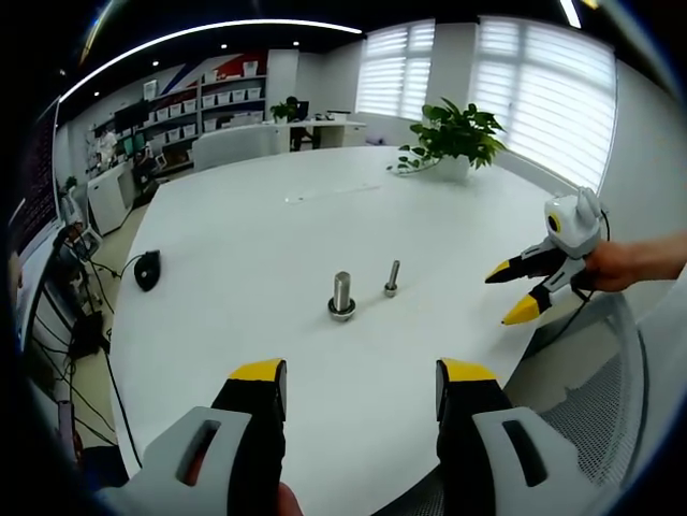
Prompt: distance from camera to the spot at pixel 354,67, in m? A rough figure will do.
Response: ~3.08 m

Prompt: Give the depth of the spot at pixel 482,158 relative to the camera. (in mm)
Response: ~817 mm

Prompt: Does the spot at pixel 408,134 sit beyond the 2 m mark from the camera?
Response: Yep

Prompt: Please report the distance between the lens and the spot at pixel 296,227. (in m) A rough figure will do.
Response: ~0.47 m

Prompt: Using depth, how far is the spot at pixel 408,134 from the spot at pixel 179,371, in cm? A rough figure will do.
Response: ~349 cm

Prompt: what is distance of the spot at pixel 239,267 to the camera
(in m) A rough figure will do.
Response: ~0.35 m

